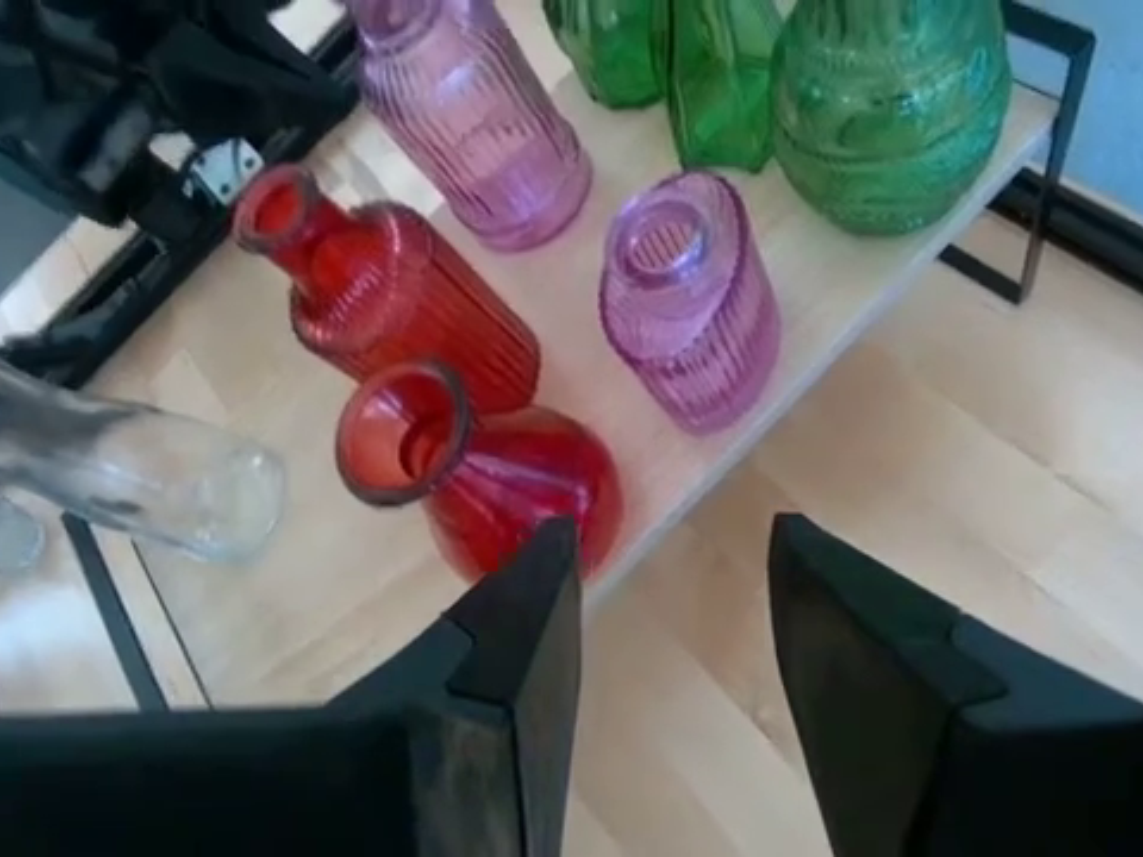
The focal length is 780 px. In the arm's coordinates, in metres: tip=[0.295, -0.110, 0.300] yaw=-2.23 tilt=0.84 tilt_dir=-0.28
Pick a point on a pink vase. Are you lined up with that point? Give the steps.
Pink vase: pixel (684, 293)
Spot straight below the gripper: (853, 698)
Gap right in the picture ≈ -0.017 m
Gap up in the picture ≈ 0.098 m
Picture right, in the arm's axes = (cos(yaw), sin(yaw)) = (cos(-2.23), sin(-2.23)) = (-0.612, -0.790)
Picture up, in the arm's axes = (-sin(yaw), cos(yaw)) = (0.790, -0.612)
Move = gap right × picture right + gap up × picture up = -0.017 × (-0.612, -0.790) + 0.098 × (0.790, -0.612) = (0.088, -0.047) m
New position = tip + move = (0.295, -0.110) + (0.088, -0.047) = (0.383, -0.157) m
Length of the move = √(0.088² + (-0.047)²) = 0.100 m
Lined up (within 0.02 m)? 0.100 ≥ 0.02, so no
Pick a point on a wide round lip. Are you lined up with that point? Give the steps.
Wide round lip: pixel (372, 496)
Spot straight below the gripper: (853, 698)
Gap right in the picture ≈ -0.097 m
Gap up in the picture ≈ 0.037 m
Picture right, in the arm's axes = (cos(yaw), sin(yaw)) = (cos(-2.23), sin(-2.23)) = (-0.612, -0.790)
Picture up, in the arm's axes = (-sin(yaw), cos(yaw)) = (0.790, -0.612)
Move = gap right × picture right + gap up × picture up = -0.097 × (-0.612, -0.790) + 0.037 × (0.790, -0.612) = (0.089, 0.054) m
New position = tip + move = (0.295, -0.110) + (0.089, 0.054) = (0.384, -0.056) m
Length of the move = √(0.089² + 0.054²) = 0.104 m
Lined up (within 0.02 m)? 0.104 ≥ 0.02, so no
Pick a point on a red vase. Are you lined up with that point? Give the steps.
Red vase: pixel (394, 305)
Spot straight below the gripper: (853, 698)
Gap right in the picture ≈ -0.106 m
Gap up in the picture ≈ 0.104 m
Picture right, in the arm's axes = (cos(yaw), sin(yaw)) = (cos(-2.23), sin(-2.23)) = (-0.612, -0.790)
Picture up, in the arm's axes = (-sin(yaw), cos(yaw)) = (0.790, -0.612)
Move = gap right × picture right + gap up × picture up = -0.106 × (-0.612, -0.790) + 0.104 × (0.790, -0.612) = (0.147, 0.020) m
New position = tip + move = (0.295, -0.110) + (0.147, 0.020) = (0.442, -0.090) m
Length of the move = √(0.147² + 0.020²) = 0.148 m
Lined up (within 0.02 m)? 0.148 ≥ 0.02, so no
